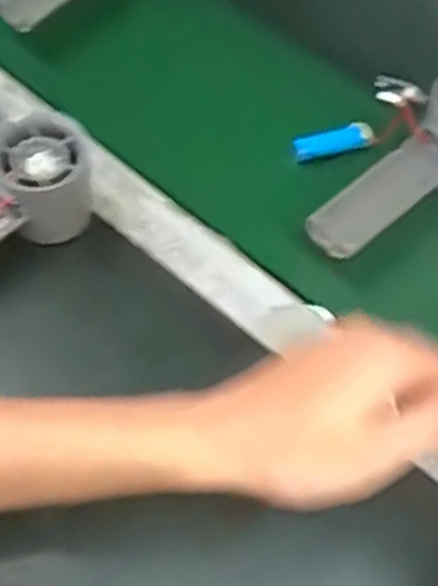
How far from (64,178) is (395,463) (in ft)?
0.786

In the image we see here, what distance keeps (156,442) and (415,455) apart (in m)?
0.104

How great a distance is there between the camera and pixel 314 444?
27.2 cm

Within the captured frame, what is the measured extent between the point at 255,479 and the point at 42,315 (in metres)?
0.201

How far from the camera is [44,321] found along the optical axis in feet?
1.372

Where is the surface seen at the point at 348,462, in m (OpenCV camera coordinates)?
(0.051, 0.067, 0.270)

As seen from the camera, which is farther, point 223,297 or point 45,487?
point 223,297

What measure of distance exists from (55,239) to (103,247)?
0.030 m

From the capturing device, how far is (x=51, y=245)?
0.424 metres

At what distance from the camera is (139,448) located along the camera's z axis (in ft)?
0.910

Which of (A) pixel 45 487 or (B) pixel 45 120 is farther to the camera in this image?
(B) pixel 45 120

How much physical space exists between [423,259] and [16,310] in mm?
264

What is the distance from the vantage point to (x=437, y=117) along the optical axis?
0.464 m

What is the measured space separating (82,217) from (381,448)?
24.9 cm

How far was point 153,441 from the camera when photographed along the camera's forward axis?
0.280m

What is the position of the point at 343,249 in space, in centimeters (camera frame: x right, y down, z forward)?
(7.4, -2.4, 42.9)

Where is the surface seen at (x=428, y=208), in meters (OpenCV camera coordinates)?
(0.140, -0.054, 0.492)

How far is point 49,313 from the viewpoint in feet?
1.375

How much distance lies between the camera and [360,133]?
1.613 feet

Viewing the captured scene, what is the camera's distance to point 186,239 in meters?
0.444
